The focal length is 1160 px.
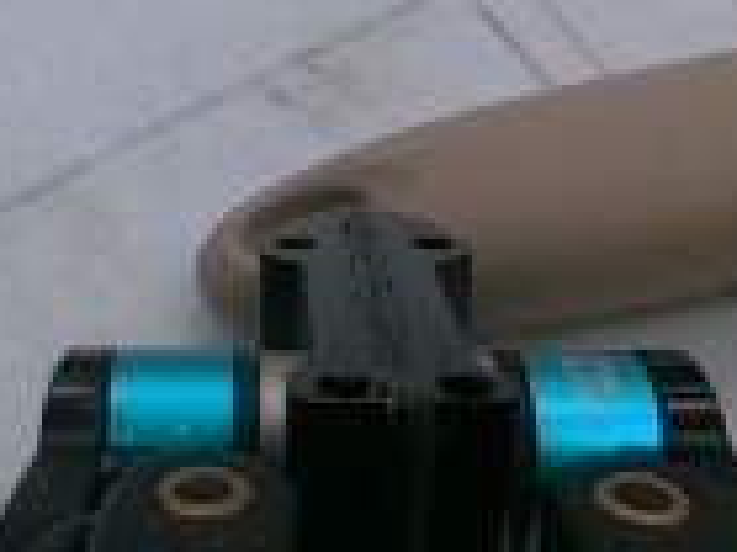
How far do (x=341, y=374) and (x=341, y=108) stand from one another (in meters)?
0.063

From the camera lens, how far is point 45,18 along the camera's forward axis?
14.2 cm

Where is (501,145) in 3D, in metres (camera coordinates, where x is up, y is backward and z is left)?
(0.011, -0.099, -0.011)

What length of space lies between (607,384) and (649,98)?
0.030 meters

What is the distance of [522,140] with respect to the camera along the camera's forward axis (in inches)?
3.89

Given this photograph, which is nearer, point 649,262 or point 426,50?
point 649,262

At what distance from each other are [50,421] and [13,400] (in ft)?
0.126

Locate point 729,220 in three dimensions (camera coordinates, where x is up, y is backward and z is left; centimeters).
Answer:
(0.5, -9.7, -2.9)

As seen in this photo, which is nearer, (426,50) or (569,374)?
(569,374)

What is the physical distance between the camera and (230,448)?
0.258 ft

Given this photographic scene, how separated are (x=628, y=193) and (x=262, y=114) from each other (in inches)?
2.00

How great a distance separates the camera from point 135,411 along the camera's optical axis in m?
0.079

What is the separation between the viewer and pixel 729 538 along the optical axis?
6.8 cm

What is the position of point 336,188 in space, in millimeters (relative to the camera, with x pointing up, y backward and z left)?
(8, -99, 3)

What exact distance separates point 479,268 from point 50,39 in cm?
7.1

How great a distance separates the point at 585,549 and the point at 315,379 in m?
0.020

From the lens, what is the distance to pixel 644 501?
0.240 feet

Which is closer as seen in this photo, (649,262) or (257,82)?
(649,262)

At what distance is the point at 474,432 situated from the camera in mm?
74

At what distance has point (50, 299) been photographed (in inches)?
4.77

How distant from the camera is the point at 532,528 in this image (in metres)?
0.079
